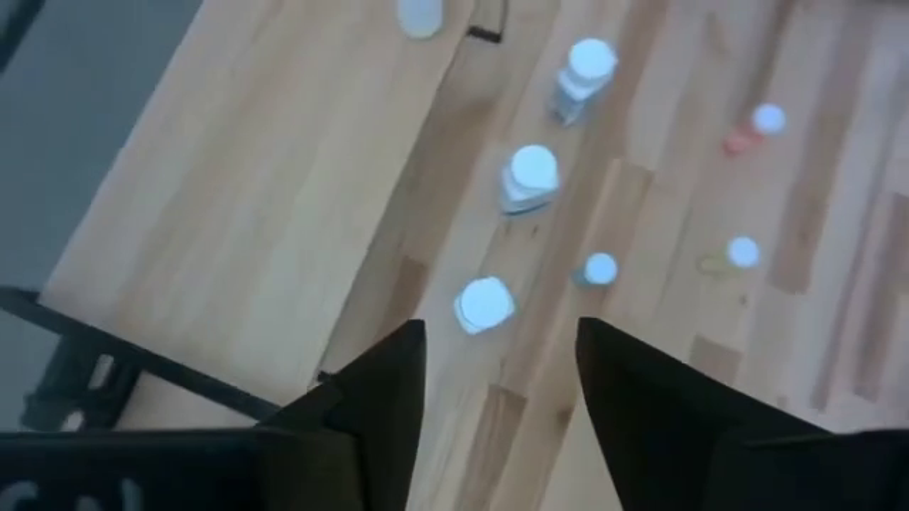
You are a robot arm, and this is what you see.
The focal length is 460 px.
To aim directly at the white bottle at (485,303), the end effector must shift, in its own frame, down.
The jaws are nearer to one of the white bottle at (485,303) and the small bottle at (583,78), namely the white bottle.
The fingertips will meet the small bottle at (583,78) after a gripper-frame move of 10.0 cm to the right, 6.9 cm up and 34.7 cm forward.
